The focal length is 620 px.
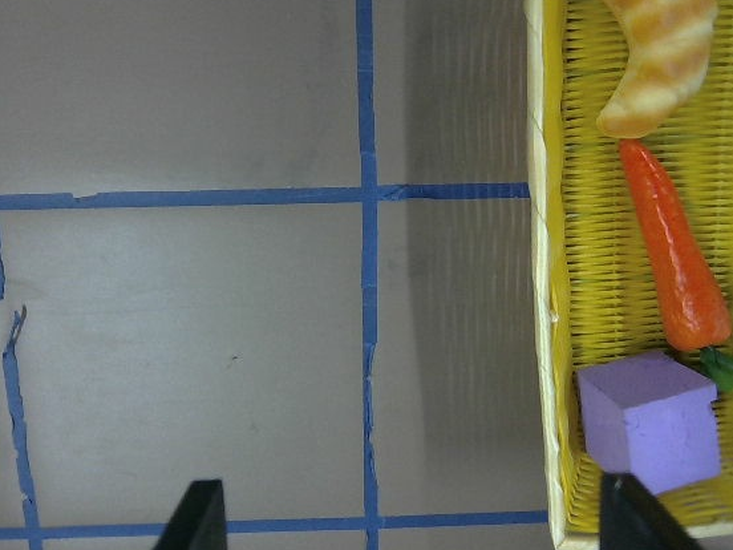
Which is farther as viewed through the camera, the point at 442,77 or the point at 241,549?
the point at 241,549

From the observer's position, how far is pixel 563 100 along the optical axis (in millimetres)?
378

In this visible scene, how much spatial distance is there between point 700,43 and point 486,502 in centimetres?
32.7

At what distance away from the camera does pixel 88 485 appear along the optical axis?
1.438 ft

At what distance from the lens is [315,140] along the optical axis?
0.387 m

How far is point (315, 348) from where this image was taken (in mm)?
418

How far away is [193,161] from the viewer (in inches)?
15.26

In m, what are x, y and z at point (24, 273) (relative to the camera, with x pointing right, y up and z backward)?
(-0.224, 0.001, -0.402)

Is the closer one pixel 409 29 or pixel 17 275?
pixel 409 29

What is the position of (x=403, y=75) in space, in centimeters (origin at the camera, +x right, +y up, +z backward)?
(2.2, 12.3, -37.9)

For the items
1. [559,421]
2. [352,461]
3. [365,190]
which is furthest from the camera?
[352,461]

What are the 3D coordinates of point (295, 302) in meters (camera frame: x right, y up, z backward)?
(-0.047, -0.018, -0.410)

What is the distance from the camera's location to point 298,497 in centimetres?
44.4

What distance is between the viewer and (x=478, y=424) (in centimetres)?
43.4

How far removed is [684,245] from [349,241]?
8.04 inches

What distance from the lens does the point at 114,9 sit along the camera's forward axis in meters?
0.366

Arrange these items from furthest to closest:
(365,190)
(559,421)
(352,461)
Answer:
(352,461) → (365,190) → (559,421)

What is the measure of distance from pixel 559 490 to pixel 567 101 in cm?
23.3

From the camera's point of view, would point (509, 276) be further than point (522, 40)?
Yes

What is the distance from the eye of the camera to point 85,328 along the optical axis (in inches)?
16.19

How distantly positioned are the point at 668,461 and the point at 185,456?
313mm

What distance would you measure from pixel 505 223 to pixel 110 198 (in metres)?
0.254

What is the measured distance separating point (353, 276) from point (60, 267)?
0.630 ft
